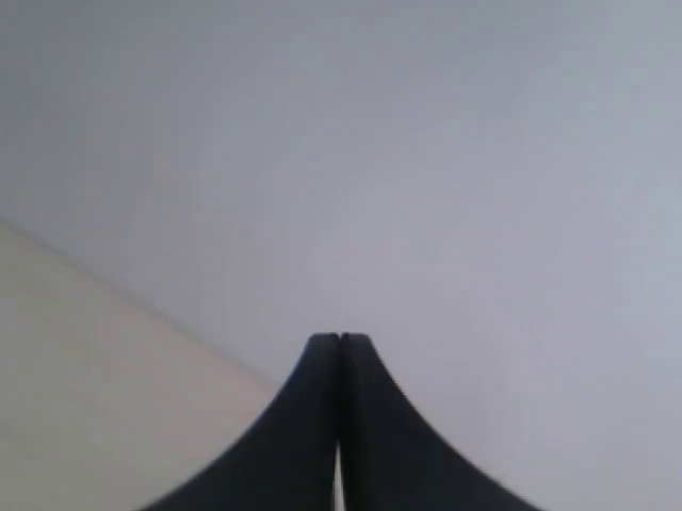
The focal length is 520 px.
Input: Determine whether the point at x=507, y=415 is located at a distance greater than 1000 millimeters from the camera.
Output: No.
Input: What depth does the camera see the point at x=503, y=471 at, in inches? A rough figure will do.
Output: Close to 31 inches.
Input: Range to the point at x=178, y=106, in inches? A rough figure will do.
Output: 24 inches, roughly.
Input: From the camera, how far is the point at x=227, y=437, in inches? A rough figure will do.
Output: Roughly 22 inches.
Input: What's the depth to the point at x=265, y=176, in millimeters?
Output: I'd say 648 millimeters.
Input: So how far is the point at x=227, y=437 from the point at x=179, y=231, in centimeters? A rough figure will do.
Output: Around 25 centimeters.
